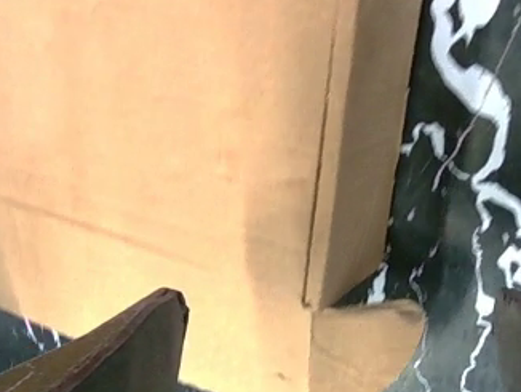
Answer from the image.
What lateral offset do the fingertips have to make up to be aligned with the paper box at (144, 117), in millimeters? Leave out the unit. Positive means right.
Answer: -60
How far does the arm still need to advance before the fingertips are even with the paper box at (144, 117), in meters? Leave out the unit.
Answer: 0.067
